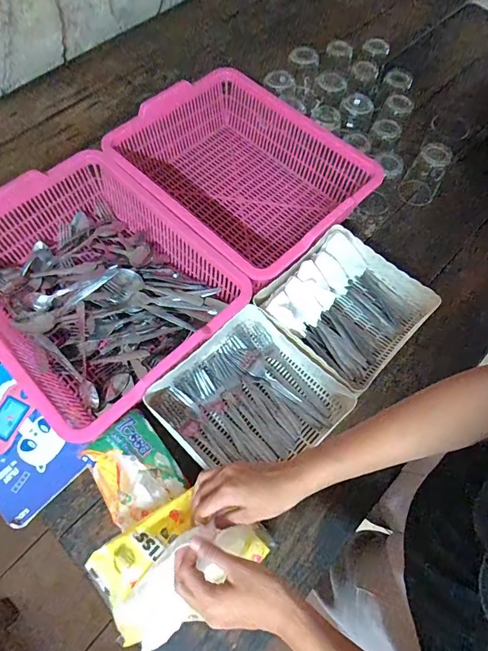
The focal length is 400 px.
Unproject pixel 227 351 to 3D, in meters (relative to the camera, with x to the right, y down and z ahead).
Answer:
(-0.025, 0.040, 0.602)

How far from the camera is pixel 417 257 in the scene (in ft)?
2.356

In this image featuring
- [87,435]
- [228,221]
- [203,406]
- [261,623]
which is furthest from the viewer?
[228,221]

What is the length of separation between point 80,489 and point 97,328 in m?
0.229

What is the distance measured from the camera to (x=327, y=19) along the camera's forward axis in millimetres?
1153

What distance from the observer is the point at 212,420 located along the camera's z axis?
0.571 m

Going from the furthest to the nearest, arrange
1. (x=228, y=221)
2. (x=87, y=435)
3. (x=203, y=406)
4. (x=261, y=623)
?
1. (x=228, y=221)
2. (x=203, y=406)
3. (x=87, y=435)
4. (x=261, y=623)

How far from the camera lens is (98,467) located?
19.91 inches

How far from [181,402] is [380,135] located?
58.1cm

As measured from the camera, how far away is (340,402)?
58.1cm

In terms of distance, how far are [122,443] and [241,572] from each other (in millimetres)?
225

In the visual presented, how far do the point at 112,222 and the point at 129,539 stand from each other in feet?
1.661

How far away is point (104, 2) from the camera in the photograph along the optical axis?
89.4 cm

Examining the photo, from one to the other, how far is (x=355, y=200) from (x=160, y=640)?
0.605m

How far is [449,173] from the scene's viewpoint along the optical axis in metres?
0.702

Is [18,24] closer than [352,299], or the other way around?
[352,299]

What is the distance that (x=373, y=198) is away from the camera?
2.432ft

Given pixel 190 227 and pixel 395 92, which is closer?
pixel 190 227

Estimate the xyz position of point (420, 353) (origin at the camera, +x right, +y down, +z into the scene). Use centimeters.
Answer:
(28.3, 4.5, 63.4)

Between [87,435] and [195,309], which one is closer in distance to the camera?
[87,435]

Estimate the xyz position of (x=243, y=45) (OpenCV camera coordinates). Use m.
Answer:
(-0.002, -0.680, 0.963)

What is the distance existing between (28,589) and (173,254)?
3.455 ft

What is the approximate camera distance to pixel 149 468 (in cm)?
49.8
